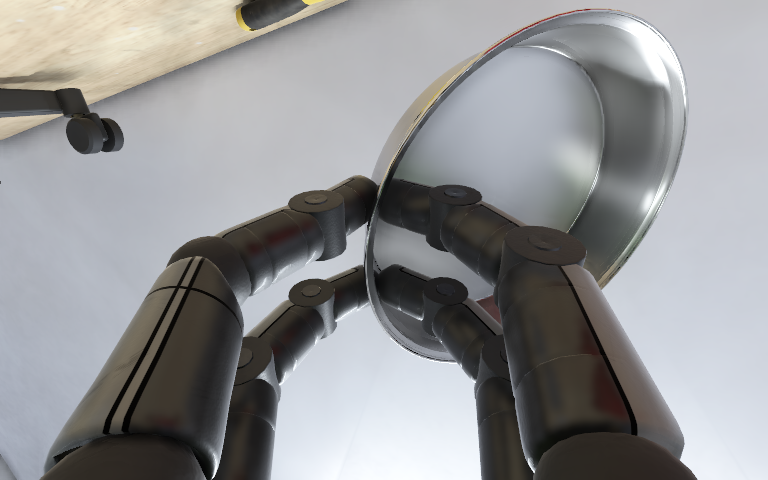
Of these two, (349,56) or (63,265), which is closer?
(349,56)

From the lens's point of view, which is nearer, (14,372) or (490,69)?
(490,69)

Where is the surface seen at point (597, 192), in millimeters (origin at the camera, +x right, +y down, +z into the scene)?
(113, -25, 189)

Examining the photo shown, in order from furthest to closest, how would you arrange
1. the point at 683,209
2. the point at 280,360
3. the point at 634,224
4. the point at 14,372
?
1. the point at 14,372
2. the point at 683,209
3. the point at 634,224
4. the point at 280,360

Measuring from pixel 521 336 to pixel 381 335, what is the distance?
0.63 metres

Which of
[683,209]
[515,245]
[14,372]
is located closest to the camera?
[515,245]

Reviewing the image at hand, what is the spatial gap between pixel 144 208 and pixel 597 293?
0.86 metres

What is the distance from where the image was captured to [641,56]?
12.8cm

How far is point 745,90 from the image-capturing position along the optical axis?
1.361 feet

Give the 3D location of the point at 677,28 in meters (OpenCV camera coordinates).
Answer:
(0.341, -0.246, 0.414)

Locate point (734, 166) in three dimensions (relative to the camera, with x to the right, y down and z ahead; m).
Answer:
(0.433, -0.091, 0.440)

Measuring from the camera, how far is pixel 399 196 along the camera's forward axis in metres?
0.11

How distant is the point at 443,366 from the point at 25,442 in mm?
1554

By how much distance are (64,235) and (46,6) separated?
26.87 inches

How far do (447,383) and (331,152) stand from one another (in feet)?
1.53

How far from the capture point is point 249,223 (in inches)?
3.54

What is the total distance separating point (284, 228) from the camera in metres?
0.09

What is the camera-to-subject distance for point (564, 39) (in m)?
0.13

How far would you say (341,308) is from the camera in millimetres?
128

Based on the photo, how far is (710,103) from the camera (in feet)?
1.40

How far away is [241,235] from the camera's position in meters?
0.09

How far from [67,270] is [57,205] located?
17.0 cm

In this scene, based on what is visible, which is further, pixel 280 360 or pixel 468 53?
pixel 468 53
